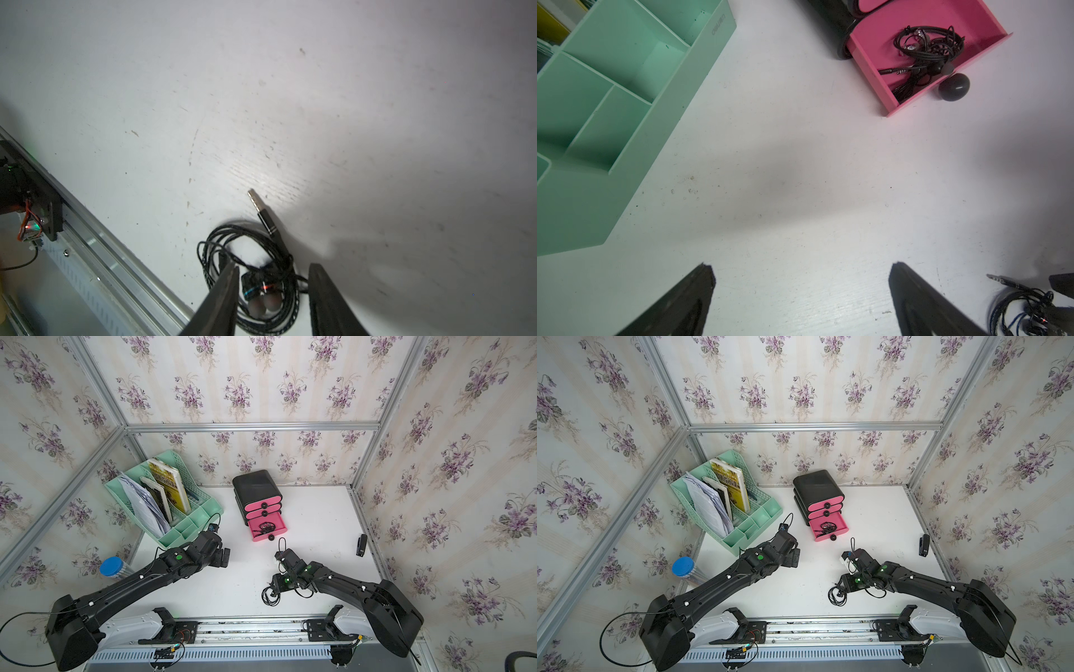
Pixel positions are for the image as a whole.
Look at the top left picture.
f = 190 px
Aligning with the jack plug located at [263, 211]. Lateral correction? Vertical correction in millimeters? A rough figure will do.
The gripper is lined up with the jack plug located at [263, 211] once it moves 5 millimeters left and 14 millimeters up.

Please tell me the depth of the jack plug located at [263, 211] as seen from the camera. Use millimeters. A rough figure will do.
The jack plug located at [263, 211] lies at roughly 115 millimeters from the camera.

